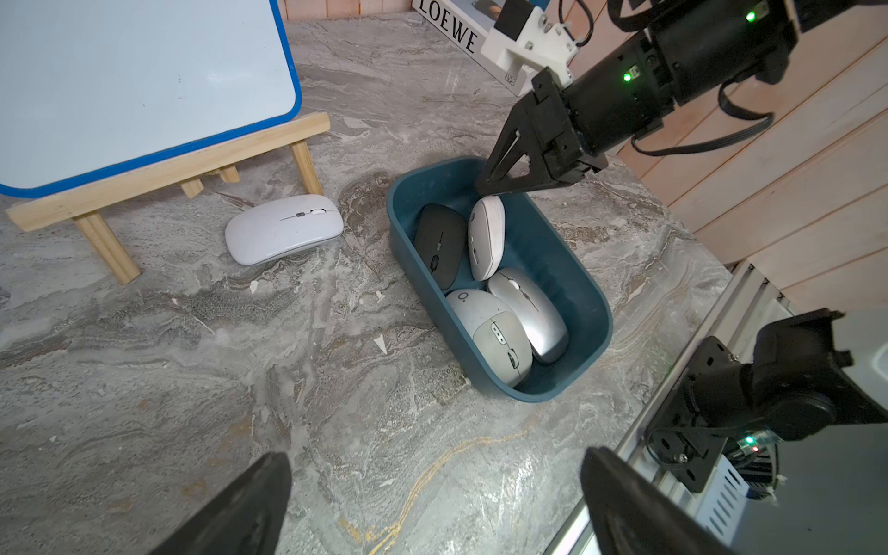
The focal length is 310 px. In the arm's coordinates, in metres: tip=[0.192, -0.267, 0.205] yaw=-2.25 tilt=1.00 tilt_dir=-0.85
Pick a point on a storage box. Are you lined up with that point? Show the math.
Storage box: pixel (571, 274)
Going straight down, the gripper lands at: (377, 463)
Offset right in the image ≈ 0.193 m
Offset up in the image ≈ 0.171 m
Image right, in the arm's axes = (cos(yaw), sin(yaw)) = (cos(-2.25), sin(-2.25)) = (-0.628, -0.778)
Image up, in the arm's axes = (-sin(yaw), cos(yaw)) = (0.778, -0.628)
Move = offset right × image right + offset up × image up = 0.193 × (-0.628, -0.778) + 0.171 × (0.778, -0.628) = (0.012, -0.258) m
Goal = tip + move = (0.192, -0.267) + (0.012, -0.258) = (0.204, -0.525) m
Distance to move = √(0.012² + (-0.258)²) = 0.258 m
Lined up (within 0.02 m)? 0.258 ≥ 0.02, so no
